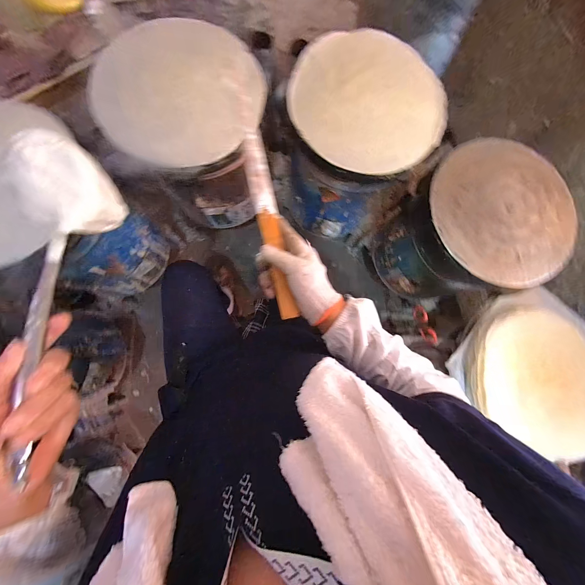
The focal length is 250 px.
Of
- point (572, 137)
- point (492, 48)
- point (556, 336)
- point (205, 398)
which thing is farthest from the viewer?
point (492, 48)

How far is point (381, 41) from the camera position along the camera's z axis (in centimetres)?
61.6

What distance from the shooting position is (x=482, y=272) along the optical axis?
616 millimetres

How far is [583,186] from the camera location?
2.618 ft

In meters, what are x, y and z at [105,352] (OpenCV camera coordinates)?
(-0.660, 0.211, 0.877)

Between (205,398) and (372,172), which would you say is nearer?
(205,398)

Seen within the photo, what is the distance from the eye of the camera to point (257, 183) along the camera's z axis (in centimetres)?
39.9

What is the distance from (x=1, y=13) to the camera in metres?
0.655

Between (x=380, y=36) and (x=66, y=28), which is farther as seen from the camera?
(x=66, y=28)

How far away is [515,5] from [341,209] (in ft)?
2.949

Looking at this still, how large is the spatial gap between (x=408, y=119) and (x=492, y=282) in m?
0.456

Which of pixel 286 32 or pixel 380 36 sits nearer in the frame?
pixel 380 36

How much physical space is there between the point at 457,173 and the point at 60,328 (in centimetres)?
83.1

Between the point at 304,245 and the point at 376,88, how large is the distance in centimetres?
52.3

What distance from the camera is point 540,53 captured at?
804 mm

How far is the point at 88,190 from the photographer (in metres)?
0.296

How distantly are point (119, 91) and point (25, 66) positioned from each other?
1.460 ft

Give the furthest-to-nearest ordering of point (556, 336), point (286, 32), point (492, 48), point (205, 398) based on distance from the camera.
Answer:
point (286, 32) → point (492, 48) → point (556, 336) → point (205, 398)

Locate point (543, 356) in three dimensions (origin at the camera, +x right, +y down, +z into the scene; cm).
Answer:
(70.7, 18.2, 70.1)

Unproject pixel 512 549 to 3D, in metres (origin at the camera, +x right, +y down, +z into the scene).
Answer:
(0.115, 0.135, 0.130)

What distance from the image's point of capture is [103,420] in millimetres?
1023

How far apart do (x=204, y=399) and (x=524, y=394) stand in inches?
33.79

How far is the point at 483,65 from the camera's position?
39.00 inches
